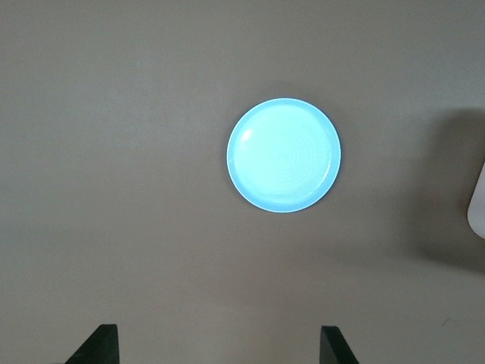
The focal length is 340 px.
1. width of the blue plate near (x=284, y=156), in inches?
Approx. 7 inches
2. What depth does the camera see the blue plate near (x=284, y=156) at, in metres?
Approx. 0.57 metres
